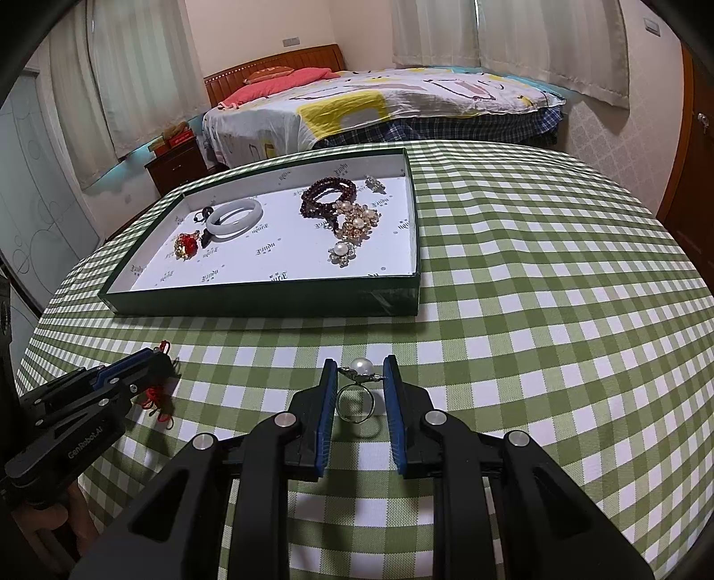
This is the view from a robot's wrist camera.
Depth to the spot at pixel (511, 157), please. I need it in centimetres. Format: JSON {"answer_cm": 34.2}
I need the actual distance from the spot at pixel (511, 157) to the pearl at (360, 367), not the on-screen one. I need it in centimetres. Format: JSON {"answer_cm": 41.1}
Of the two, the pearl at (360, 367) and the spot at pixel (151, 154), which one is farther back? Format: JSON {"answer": "spot at pixel (151, 154)"}
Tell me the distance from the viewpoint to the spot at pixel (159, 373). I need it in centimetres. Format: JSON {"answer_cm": 13.9}
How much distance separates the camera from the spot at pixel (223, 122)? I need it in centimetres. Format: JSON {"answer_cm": 107.9}
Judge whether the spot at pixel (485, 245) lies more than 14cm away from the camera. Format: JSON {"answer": true}
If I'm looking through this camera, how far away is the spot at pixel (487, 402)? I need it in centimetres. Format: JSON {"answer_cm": 12.3}
